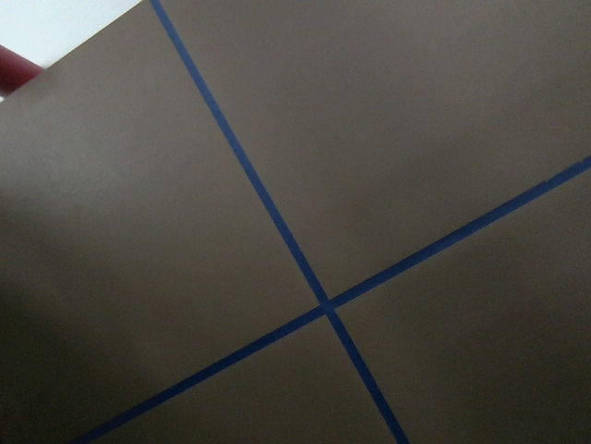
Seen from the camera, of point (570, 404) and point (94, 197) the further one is point (94, 197).
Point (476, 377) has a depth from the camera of 15.2 inches.
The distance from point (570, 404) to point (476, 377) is 3.1 inches.
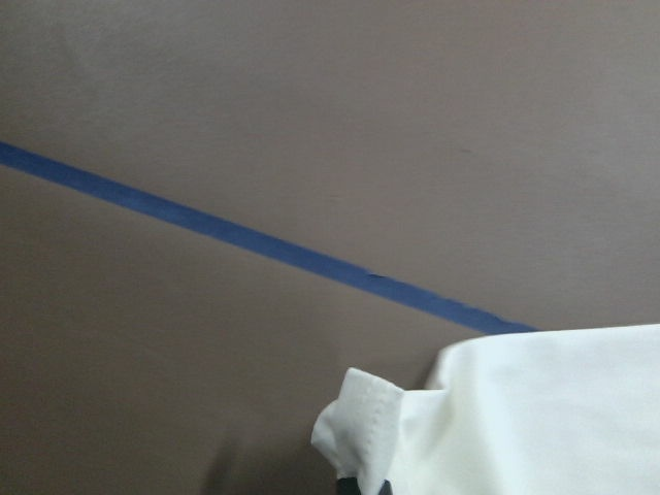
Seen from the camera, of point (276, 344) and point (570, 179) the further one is point (570, 179).
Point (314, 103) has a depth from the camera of 9.5 inches.
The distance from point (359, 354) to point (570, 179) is 5.5 inches.
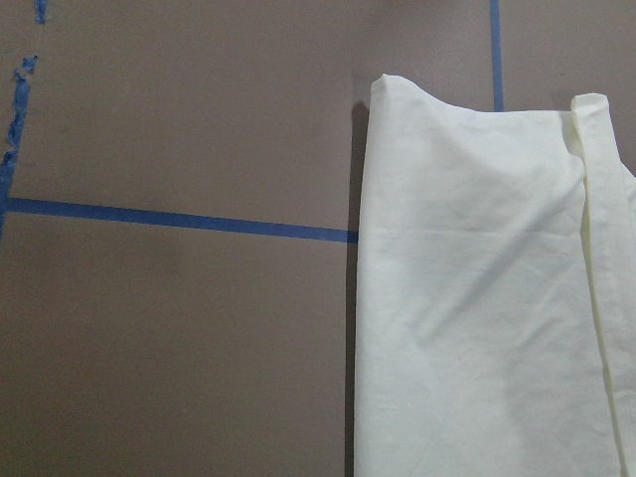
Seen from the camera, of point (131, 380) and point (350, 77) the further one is point (350, 77).
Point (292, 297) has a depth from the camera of 14.0 inches.
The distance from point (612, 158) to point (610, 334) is 6.8 inches.
